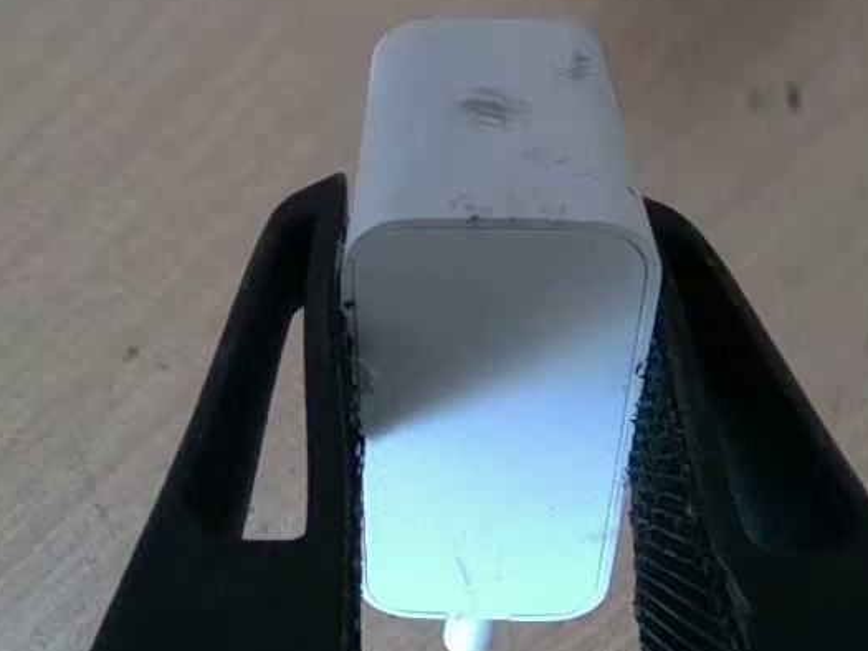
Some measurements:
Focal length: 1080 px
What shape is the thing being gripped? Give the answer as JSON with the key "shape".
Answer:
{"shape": "rectangular block with rounded corners"}
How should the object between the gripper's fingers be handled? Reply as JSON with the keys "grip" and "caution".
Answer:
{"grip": "hold it firmly by its two opposite sides", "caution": "avoid pulling or bending the cable at its end"}
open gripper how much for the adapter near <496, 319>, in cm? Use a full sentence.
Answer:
The estimated width of the adapter near <496, 319> is 3 cm.
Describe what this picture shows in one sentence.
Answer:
Two black gripper fingers hold a scuffed white block, which looks like a power adapter with a white cable, above a light brown surface.
